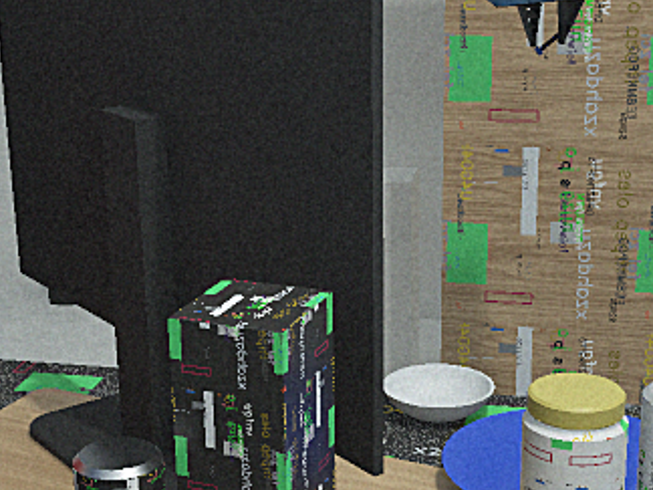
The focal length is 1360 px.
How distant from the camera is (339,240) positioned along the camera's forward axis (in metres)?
0.846

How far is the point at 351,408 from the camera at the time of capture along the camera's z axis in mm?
870

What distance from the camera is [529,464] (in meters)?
0.843

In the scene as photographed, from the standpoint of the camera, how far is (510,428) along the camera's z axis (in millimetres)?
1090

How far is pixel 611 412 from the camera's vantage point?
82.0 centimetres

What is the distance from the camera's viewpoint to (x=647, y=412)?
86.1cm
